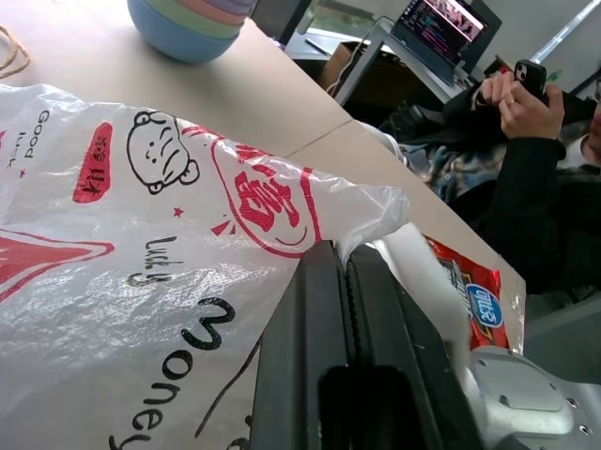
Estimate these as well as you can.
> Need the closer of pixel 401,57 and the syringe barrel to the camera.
no syringe barrel visible
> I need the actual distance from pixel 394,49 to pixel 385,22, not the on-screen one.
11.9 cm
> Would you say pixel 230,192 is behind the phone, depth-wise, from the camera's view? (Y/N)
N
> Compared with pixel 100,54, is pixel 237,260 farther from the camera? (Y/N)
N
